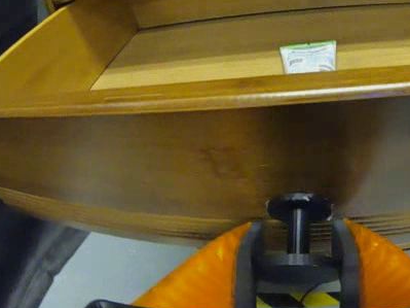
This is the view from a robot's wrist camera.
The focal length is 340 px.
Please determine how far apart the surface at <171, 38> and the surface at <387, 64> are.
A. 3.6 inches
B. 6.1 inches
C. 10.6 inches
C. 10.6 inches
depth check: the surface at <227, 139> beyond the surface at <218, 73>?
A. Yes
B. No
B. No
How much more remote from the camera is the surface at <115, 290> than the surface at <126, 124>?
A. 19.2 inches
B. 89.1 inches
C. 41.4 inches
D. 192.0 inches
A. 19.2 inches
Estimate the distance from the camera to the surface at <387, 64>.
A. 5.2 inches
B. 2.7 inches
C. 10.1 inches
C. 10.1 inches
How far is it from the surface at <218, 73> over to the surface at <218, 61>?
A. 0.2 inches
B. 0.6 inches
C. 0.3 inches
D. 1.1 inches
D. 1.1 inches
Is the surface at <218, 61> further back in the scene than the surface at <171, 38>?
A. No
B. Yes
A. No
